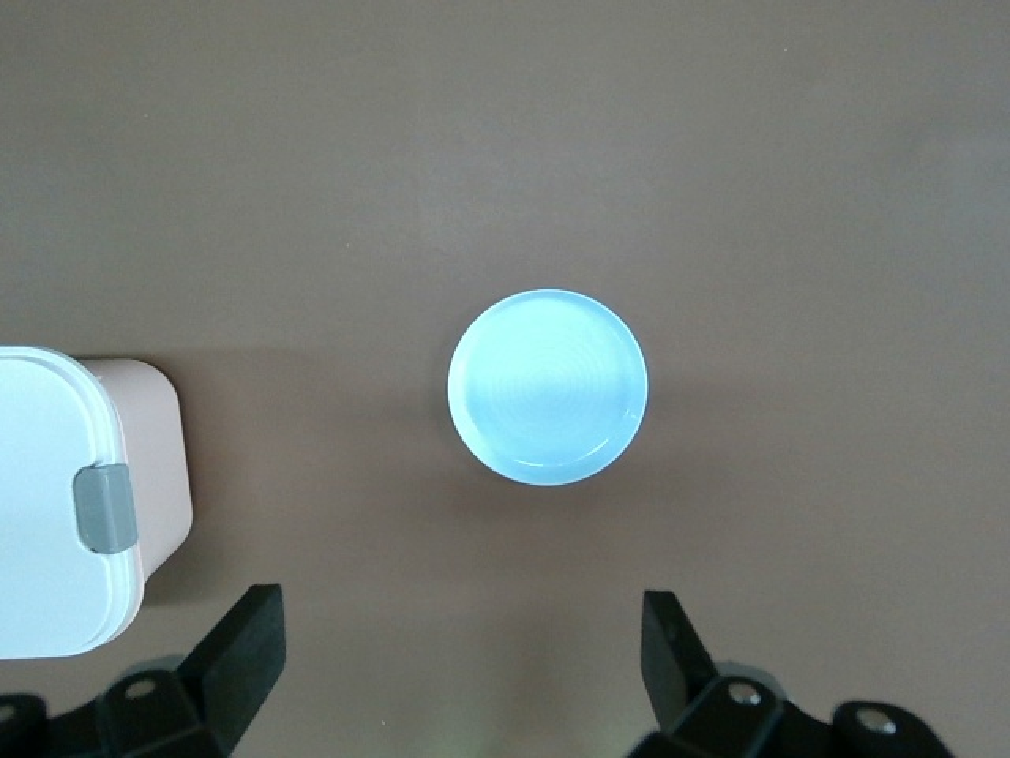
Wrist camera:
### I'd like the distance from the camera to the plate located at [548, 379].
It's 58.1 centimetres away.

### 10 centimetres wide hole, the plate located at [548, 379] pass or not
Nope

